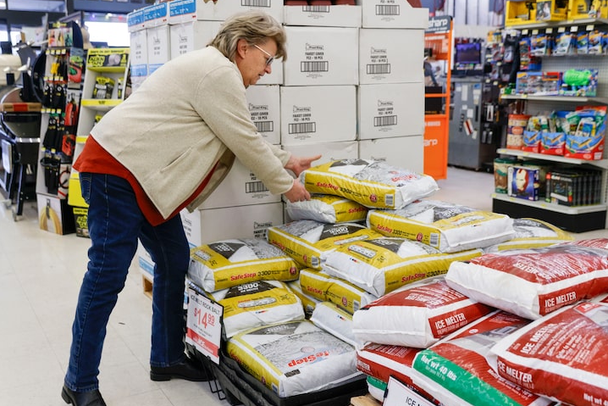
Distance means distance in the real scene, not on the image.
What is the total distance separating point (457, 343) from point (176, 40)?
2.00m

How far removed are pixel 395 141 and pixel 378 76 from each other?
36 cm

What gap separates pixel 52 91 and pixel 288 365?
4.56 meters

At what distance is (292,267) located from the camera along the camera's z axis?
2.76 metres

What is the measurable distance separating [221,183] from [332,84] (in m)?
0.75

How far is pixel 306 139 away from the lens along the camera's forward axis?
122 inches

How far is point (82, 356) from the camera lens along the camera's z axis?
2.37 meters

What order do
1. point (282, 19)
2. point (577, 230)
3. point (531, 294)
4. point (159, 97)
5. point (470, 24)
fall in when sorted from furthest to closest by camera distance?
1. point (470, 24)
2. point (577, 230)
3. point (282, 19)
4. point (159, 97)
5. point (531, 294)

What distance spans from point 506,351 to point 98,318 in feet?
5.06

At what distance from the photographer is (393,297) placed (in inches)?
76.2

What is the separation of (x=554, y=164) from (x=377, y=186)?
3675 millimetres

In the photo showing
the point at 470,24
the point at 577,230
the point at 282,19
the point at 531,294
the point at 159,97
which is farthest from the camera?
the point at 470,24

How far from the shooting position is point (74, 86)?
5520 mm

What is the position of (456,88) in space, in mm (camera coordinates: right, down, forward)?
(2293, -1715, 9334)

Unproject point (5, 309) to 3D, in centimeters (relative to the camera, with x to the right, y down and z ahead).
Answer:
(-175, 63, 371)

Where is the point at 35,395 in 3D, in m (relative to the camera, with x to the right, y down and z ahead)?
(-1.13, 0.81, 2.65)

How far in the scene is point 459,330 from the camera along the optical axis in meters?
1.74

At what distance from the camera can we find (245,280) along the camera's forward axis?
261 centimetres

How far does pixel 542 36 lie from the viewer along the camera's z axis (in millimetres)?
5440

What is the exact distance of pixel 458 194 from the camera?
7085 millimetres

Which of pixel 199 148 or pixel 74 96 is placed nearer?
pixel 199 148

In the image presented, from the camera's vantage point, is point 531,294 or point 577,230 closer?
point 531,294

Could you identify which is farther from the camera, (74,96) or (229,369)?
(74,96)
